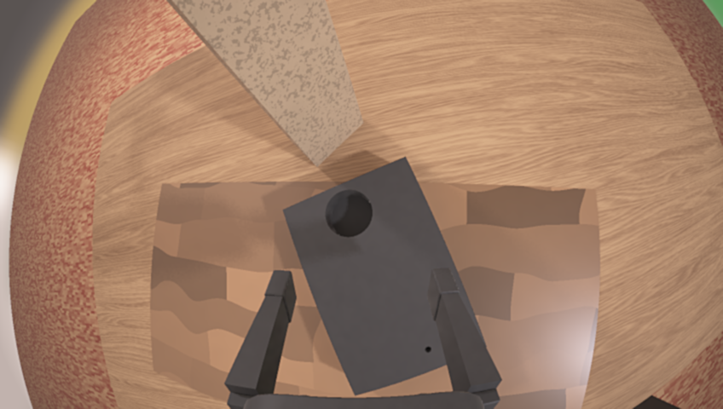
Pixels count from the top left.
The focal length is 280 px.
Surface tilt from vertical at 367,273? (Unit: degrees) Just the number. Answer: 90
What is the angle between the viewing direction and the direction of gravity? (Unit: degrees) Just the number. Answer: 14
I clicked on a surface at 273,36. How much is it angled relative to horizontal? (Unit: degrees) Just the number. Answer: 90
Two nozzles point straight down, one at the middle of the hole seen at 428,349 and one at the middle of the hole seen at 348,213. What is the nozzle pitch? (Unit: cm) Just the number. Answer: 11.6
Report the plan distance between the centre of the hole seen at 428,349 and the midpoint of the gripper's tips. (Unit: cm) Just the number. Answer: 6.5
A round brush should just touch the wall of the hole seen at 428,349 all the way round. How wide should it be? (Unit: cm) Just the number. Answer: 0.5
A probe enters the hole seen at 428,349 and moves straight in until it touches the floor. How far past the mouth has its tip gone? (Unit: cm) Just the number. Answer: 0.9
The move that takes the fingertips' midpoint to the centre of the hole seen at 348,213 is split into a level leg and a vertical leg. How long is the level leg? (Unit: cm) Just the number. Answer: 5.2
